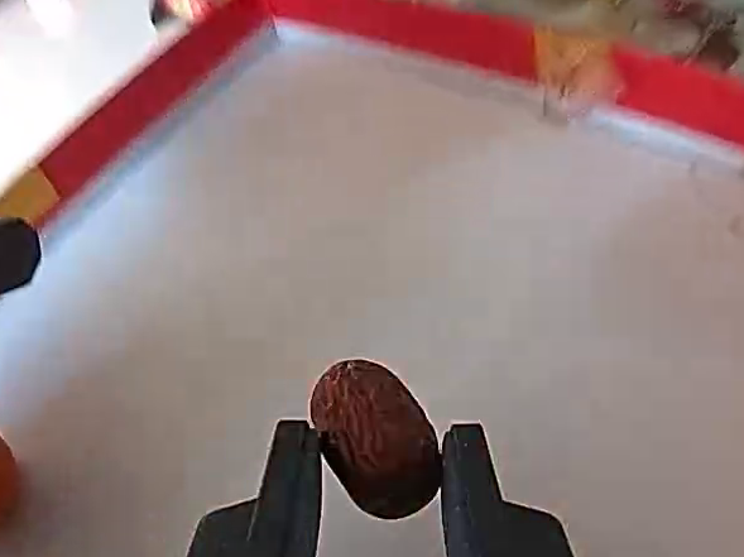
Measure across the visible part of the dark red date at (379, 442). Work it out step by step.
Real size: about 2.7 cm
Edge pixels: (333, 364), (419, 510)
Size in pixels = sqrt((419 - 333)^2 + (510 - 364)^2) = 169 px
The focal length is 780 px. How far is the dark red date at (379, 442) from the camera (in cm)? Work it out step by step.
Depth = focal length * real size / size in pixels = 780 * 2.7 / 169 = 12.5 cm
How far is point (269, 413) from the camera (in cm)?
18.3
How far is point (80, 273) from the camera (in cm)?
23.7
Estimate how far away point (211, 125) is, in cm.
27.0
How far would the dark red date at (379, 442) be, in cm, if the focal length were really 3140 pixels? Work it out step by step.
Depth = focal length * real size / size in pixels = 3140 * 2.7 / 169 = 50.2 cm
